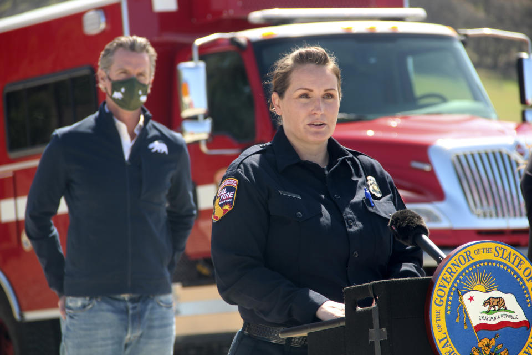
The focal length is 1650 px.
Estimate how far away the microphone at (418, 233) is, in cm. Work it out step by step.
Opposite edges: (403, 209), (437, 264)
Physical size across the view ≈ 18.8 cm
Size in pixels = √((437 - 403)² + (264 - 209)²) = 65 px
Distance from the camera = focal length · physical size / size in pixels = 1650 · 18.8 / 65 = 477.2 cm
